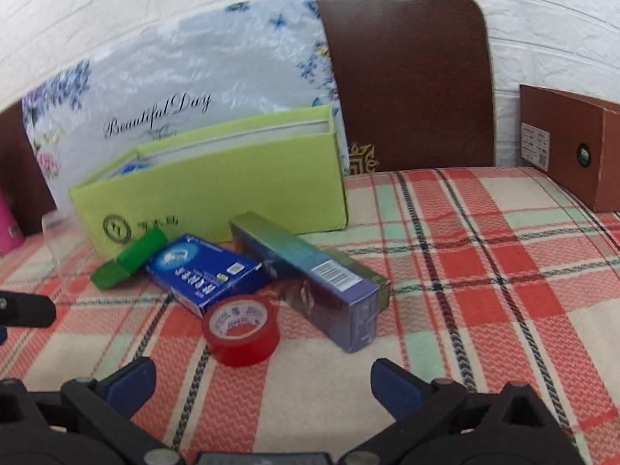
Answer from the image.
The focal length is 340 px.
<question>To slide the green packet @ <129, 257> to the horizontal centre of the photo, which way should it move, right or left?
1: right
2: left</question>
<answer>1</answer>
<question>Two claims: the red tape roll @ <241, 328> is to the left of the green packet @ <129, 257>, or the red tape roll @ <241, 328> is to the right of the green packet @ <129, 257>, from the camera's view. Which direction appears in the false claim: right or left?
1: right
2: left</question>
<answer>2</answer>
